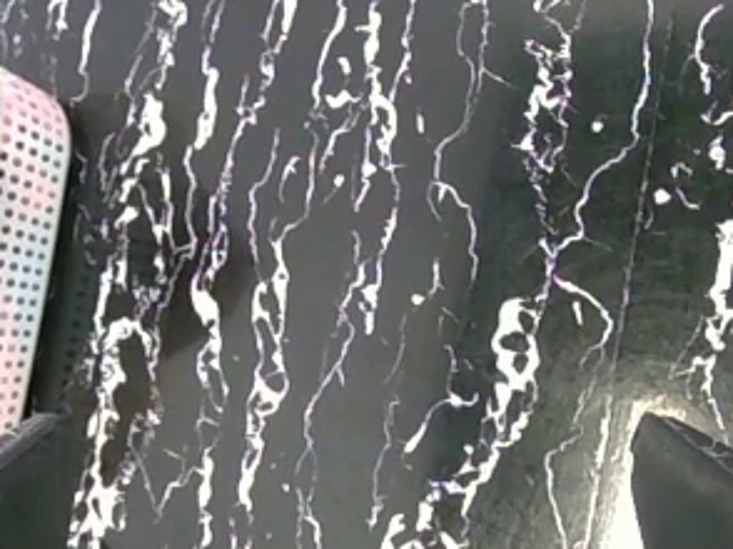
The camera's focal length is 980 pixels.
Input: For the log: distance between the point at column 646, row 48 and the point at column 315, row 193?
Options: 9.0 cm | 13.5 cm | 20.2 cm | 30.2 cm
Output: 20.2 cm
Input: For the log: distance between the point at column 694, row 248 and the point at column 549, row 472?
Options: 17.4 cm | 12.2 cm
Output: 12.2 cm
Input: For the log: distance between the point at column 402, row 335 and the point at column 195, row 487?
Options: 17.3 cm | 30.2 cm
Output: 17.3 cm
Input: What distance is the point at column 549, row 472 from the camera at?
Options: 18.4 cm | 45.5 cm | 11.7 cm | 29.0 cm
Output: 45.5 cm
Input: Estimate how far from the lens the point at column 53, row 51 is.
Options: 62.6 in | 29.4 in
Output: 29.4 in
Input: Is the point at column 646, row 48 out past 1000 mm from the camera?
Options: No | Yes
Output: No
